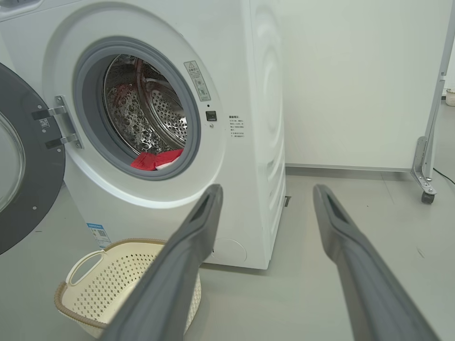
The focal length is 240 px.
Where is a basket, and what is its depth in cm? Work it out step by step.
Location: (89, 299)
Edge pixels: (73, 319), (131, 239)
Span in the image = √((131 - 73)² + (319 - 239)²) = 99 px
Real span ≈ 20.8 cm
Distance from the camera = focal length × real span / span in the image = 240 × 20.8 / 99 = 50.4 cm
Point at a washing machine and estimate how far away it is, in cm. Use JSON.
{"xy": [146, 77], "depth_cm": 66.7}
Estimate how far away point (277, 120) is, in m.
0.678
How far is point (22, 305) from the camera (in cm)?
57.7
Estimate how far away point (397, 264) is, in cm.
61.3
